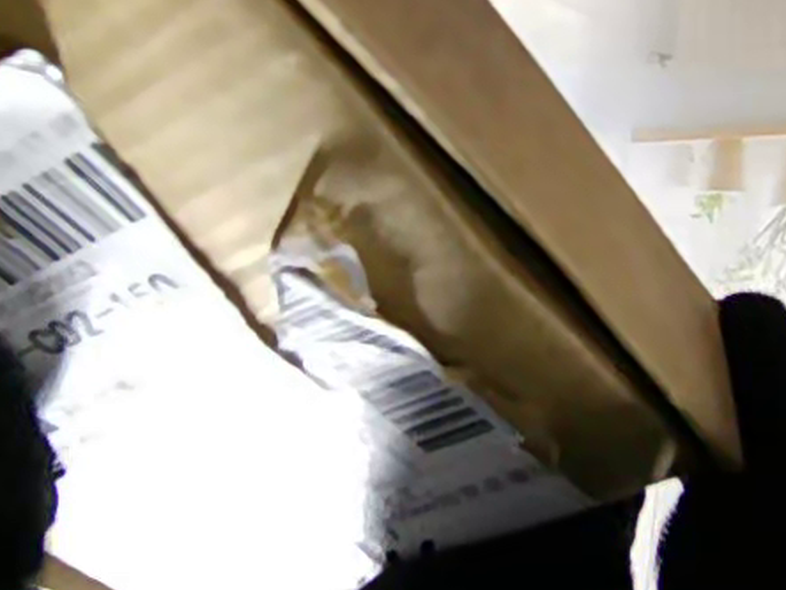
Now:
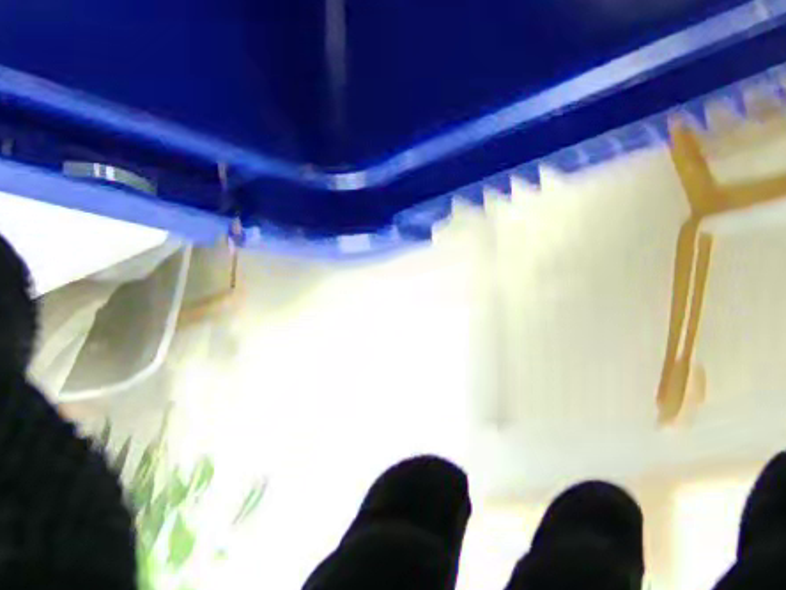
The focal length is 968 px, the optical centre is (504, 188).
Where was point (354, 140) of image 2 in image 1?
out of view
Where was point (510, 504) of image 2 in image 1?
[663, 139]
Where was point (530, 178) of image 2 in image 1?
out of view
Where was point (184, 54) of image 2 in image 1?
out of view
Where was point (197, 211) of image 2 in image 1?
out of view
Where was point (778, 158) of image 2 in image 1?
out of view
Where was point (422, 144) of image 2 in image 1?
out of view
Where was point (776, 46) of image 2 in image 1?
out of view
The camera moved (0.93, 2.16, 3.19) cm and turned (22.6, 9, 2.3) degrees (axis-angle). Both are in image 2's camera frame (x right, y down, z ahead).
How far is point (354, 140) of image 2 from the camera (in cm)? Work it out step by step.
In image 1: out of view, so can't triangulate
Estimated depth ~ 25.8 cm
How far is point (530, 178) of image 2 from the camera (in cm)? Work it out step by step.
In image 1: out of view, so can't triangulate
Estimated depth ~ 23.2 cm
